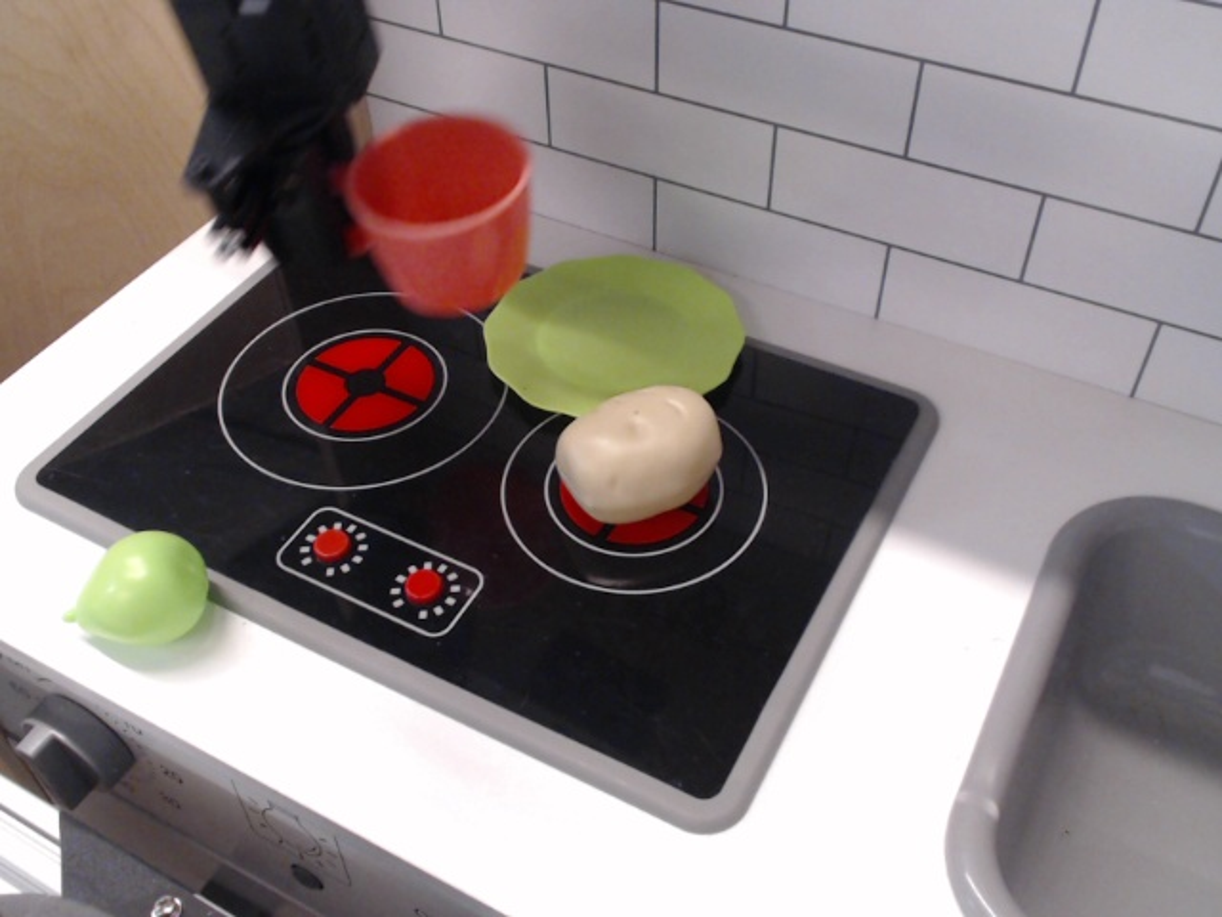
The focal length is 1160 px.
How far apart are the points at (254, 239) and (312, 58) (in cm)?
5.5
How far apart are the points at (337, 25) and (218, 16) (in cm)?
3.3
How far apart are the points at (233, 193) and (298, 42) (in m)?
0.049
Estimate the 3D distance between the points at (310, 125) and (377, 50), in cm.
4.0
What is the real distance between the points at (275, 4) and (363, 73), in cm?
3.4
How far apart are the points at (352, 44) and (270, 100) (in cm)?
3.0
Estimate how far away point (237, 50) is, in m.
0.330
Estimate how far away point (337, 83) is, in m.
0.335
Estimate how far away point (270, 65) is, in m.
0.333
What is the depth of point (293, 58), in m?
0.330
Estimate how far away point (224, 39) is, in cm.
32.7
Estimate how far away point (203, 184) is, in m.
0.322
